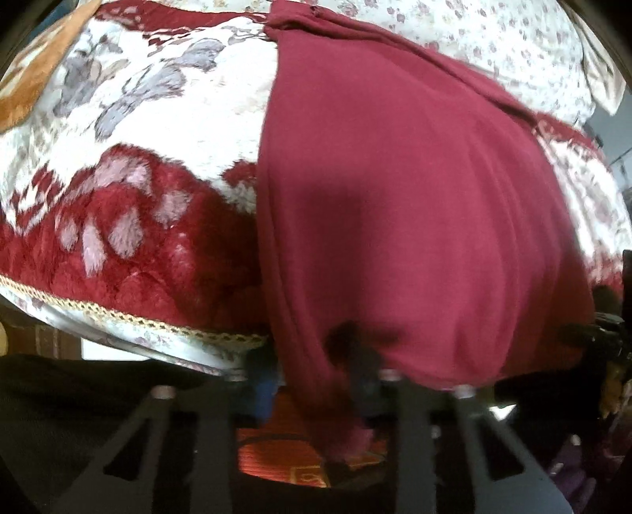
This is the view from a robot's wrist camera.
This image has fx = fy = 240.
depth to the plush red-and-white floral blanket located at (138, 237) (cm) ... 9.4
maroon garment visible ... 1.
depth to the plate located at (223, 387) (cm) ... No plate in this image.
sensor-to-pixel (442, 193) distance (cm) ... 12.4
pixel (438, 378) camera range (cm) ... 11.2
